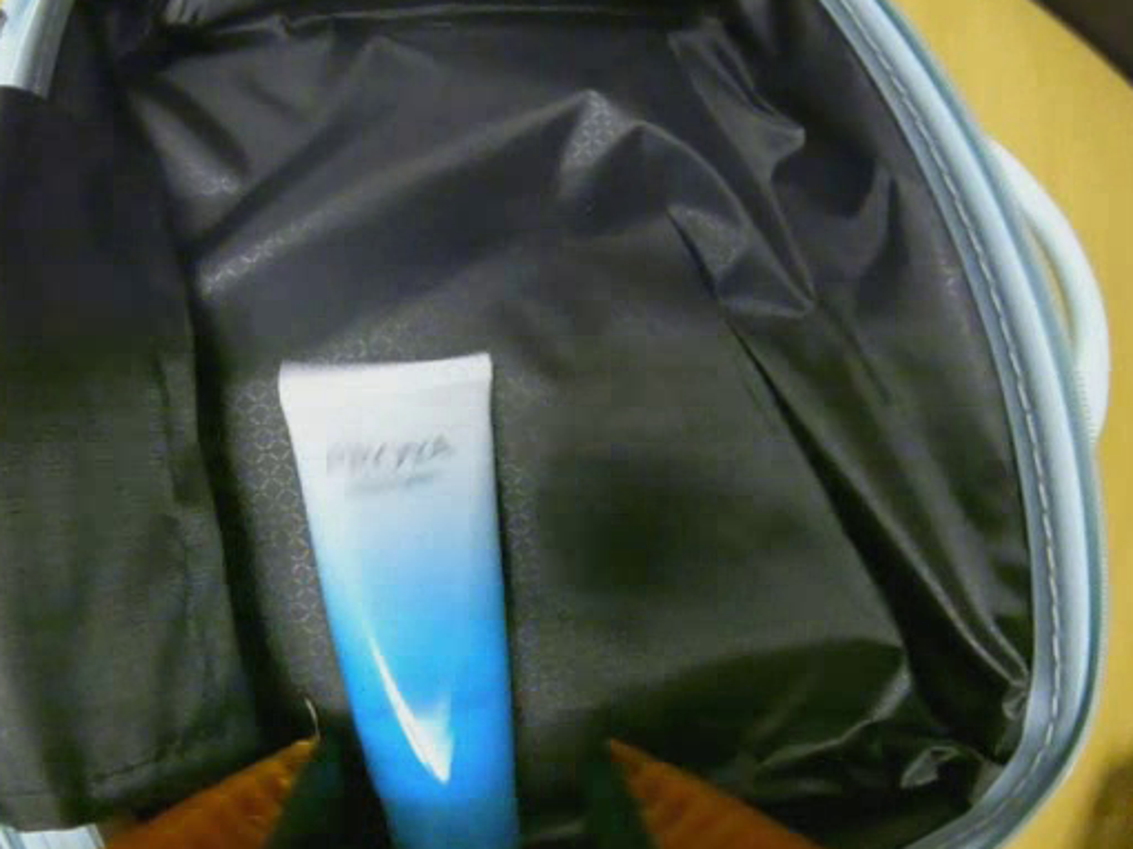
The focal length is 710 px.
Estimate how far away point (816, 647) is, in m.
0.176
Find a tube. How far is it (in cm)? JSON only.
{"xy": [394, 456], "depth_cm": 14.7}
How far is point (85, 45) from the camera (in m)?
0.133
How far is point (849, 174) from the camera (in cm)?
16.6
